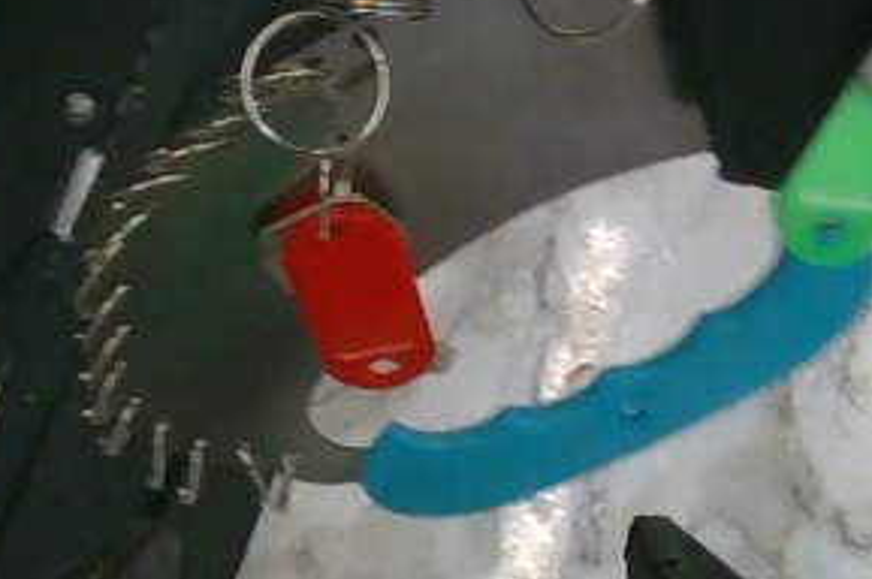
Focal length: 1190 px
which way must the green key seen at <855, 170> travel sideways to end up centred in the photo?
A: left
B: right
A
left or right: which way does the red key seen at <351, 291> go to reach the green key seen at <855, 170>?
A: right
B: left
A
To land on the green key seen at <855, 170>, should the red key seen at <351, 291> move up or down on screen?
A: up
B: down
A
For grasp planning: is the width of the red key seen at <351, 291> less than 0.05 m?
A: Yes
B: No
A
